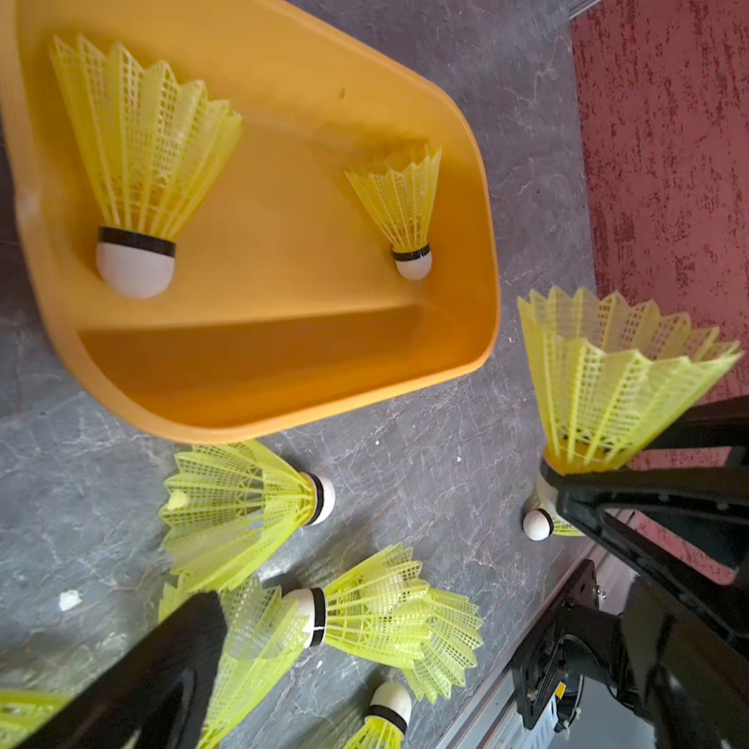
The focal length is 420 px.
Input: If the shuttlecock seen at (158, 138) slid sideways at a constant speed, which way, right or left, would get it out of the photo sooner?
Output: left
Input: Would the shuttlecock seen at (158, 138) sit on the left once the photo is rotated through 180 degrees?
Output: no
